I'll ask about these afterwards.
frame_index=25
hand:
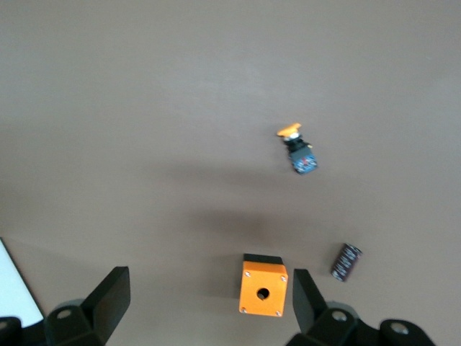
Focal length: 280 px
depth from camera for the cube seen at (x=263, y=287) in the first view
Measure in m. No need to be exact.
0.46
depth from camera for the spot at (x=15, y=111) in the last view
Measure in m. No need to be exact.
0.48
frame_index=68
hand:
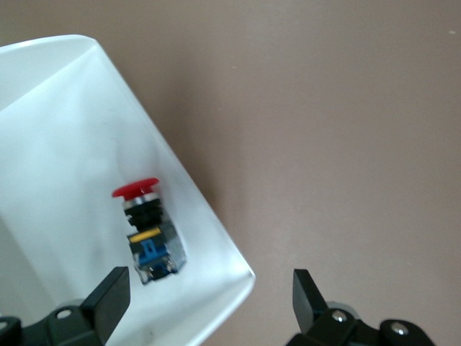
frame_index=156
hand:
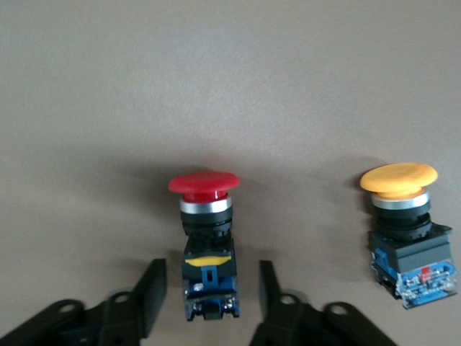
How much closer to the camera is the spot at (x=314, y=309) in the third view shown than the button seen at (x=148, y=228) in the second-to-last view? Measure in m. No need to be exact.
0.10
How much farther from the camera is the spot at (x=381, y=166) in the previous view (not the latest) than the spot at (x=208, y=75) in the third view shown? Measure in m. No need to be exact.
0.21
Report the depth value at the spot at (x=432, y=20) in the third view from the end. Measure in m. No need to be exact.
0.43
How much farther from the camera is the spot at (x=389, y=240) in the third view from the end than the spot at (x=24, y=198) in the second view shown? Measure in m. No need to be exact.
0.25
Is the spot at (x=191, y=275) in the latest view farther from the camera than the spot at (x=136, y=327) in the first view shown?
No
